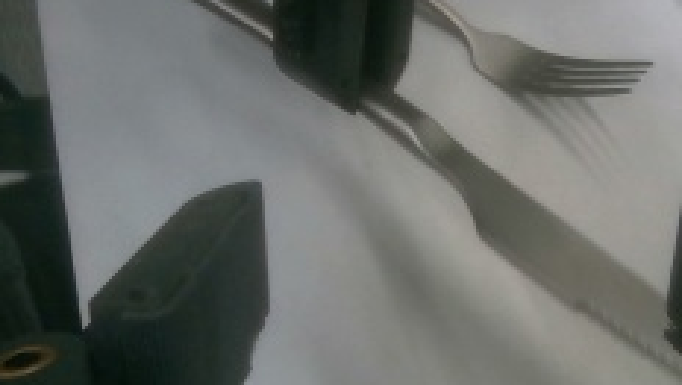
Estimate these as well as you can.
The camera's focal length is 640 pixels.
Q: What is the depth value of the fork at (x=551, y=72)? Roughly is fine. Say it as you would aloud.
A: twenty-two centimetres
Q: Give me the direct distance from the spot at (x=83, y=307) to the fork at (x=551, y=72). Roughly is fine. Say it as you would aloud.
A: seventeen centimetres
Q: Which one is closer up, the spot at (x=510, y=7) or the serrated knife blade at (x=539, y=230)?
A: the serrated knife blade at (x=539, y=230)
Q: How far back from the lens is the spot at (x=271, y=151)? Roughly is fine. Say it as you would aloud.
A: twenty centimetres
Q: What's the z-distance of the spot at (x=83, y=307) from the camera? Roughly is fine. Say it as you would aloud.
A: eighteen centimetres
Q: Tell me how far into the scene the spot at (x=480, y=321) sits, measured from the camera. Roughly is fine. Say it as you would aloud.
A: eighteen centimetres
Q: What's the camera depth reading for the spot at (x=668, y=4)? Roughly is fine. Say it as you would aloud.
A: twenty-five centimetres
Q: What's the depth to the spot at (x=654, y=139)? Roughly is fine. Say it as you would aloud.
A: twenty-one centimetres
